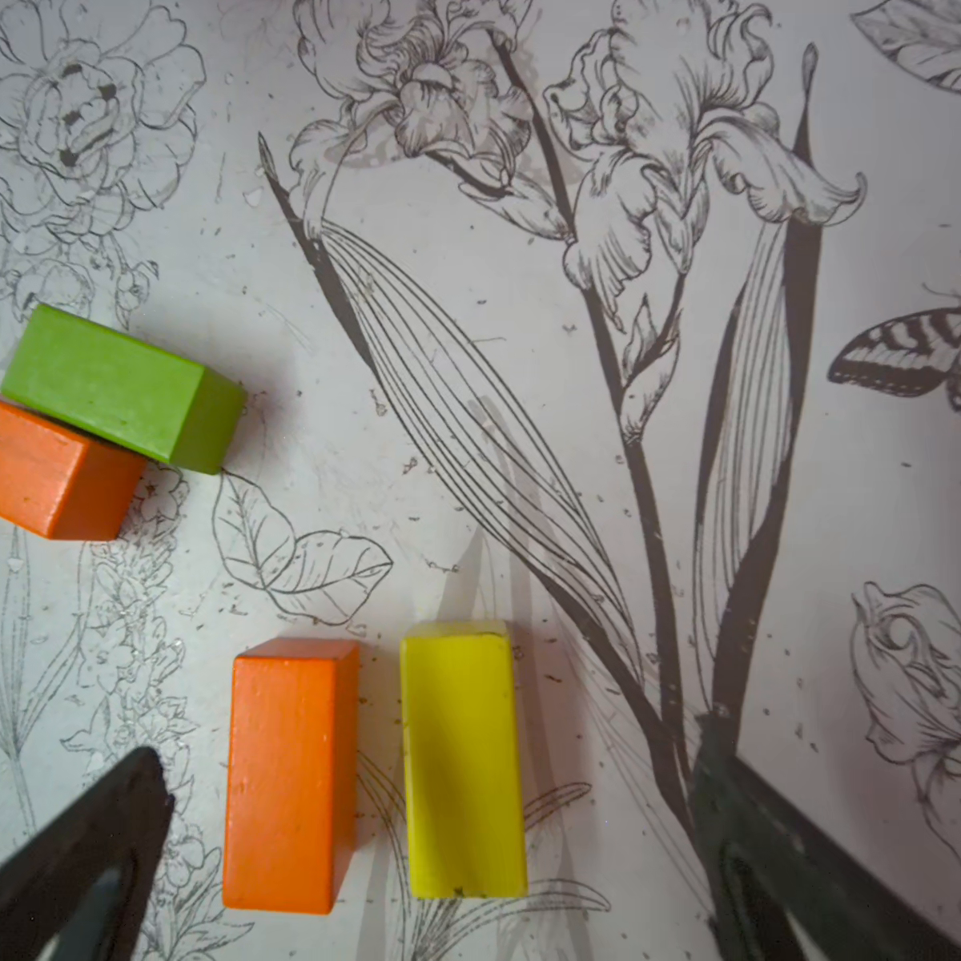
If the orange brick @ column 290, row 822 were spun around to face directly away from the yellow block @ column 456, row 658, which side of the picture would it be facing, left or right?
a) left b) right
a
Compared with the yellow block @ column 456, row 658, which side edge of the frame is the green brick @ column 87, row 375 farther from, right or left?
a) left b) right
b
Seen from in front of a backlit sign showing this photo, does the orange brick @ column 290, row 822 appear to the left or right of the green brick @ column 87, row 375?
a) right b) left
a
